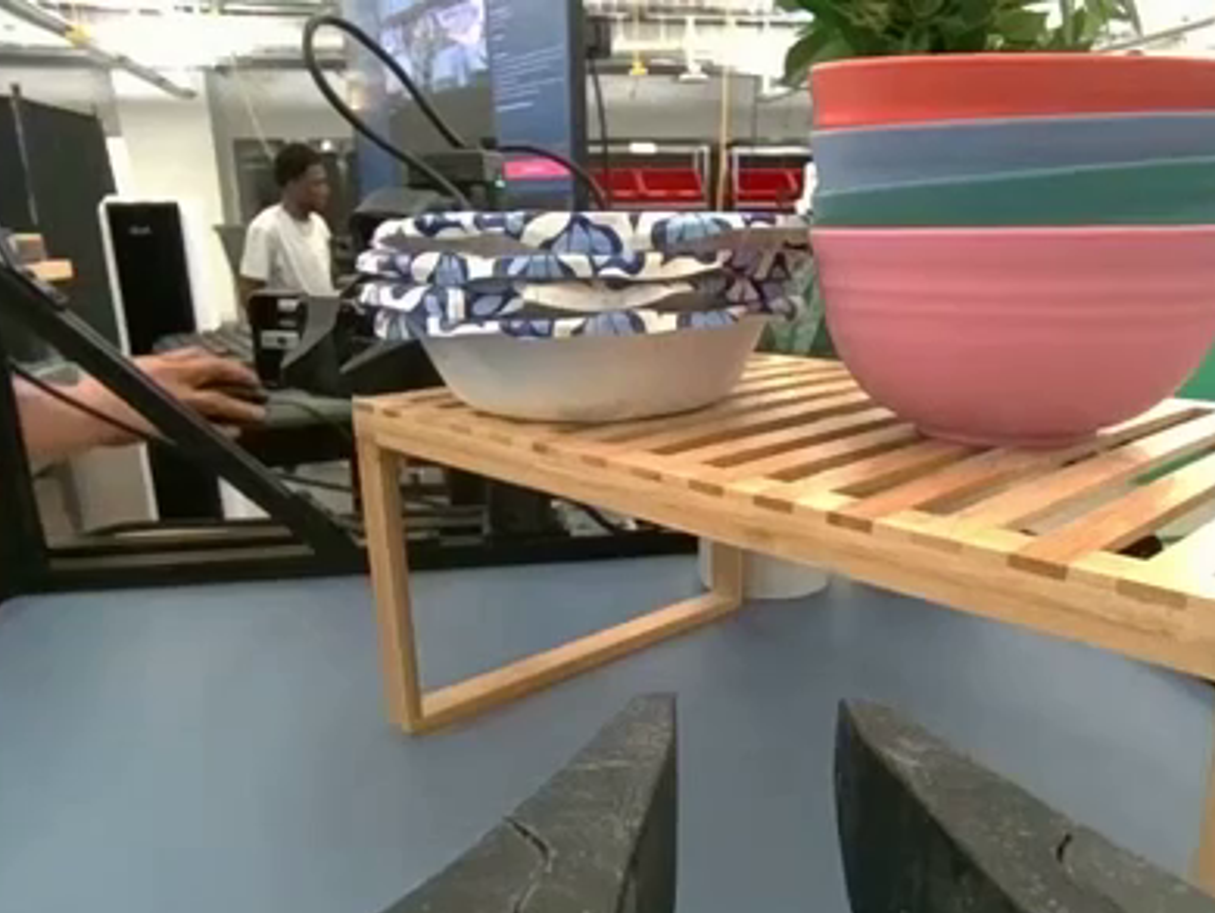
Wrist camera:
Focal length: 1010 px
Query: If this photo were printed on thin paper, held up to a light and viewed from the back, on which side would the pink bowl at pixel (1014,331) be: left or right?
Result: left
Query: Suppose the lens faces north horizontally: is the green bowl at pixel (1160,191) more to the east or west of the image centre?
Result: east
